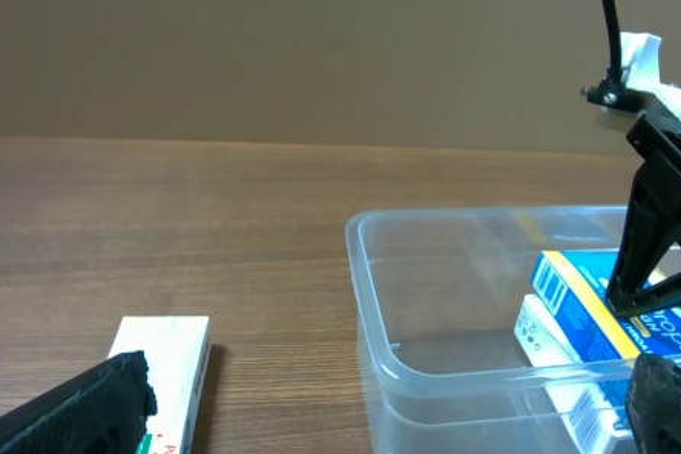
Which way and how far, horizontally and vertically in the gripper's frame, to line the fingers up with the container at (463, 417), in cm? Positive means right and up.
[3, -10]
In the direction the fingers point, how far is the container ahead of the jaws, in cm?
8
